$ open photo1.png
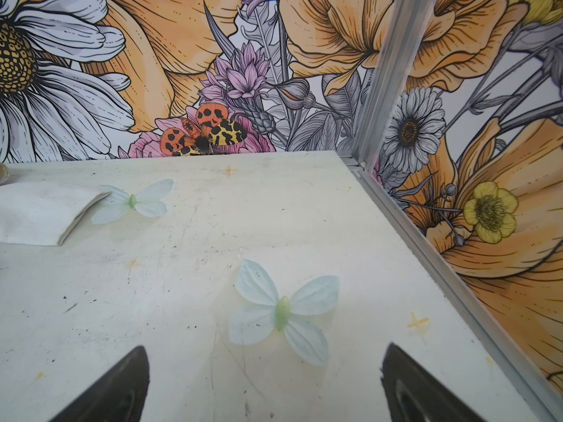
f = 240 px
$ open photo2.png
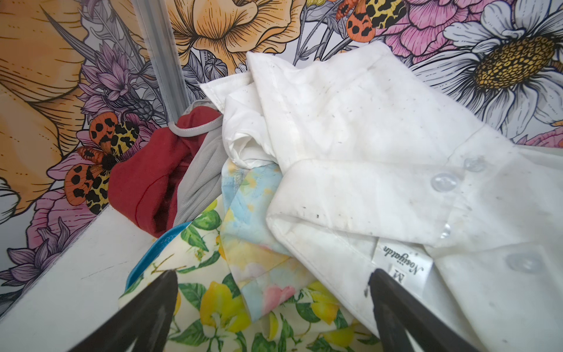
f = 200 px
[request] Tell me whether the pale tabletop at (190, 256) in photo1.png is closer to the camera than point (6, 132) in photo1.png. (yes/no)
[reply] Yes
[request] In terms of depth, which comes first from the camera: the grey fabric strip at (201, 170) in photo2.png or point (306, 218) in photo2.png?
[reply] Point (306, 218) in photo2.png
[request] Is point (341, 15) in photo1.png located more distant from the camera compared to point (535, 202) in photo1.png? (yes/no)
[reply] Yes
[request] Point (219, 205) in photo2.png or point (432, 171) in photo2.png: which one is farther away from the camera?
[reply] Point (219, 205) in photo2.png
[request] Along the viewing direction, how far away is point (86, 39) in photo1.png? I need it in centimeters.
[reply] About 31.0 centimeters
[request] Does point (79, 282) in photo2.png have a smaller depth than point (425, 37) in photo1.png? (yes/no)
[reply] Yes
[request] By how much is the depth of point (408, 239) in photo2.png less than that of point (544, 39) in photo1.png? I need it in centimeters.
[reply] 11.6 centimeters
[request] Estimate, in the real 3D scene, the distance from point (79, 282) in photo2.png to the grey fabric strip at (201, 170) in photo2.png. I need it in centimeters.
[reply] About 15.6 centimeters
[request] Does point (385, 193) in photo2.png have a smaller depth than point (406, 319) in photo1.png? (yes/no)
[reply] Yes
